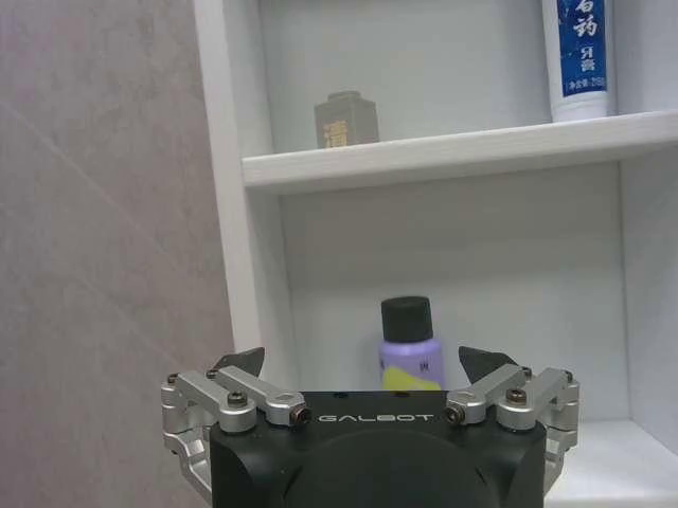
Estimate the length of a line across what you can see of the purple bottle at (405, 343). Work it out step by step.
Actual size ≈ 3.8 cm
Edges: (382, 343), (440, 343)
Apparent size = 440 - 382 = 58 px
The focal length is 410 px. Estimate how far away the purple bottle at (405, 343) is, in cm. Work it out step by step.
Distance from the camera = focal length * actual size / apparent size = 410 * 3.8 / 58 = 26.9 cm
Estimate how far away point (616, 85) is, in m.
0.30
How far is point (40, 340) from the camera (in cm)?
34.3
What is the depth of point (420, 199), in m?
0.32
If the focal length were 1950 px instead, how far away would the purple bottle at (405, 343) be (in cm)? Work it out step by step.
Distance from the camera = focal length * actual size / apparent size = 1950 * 3.8 / 58 = 127.8 cm
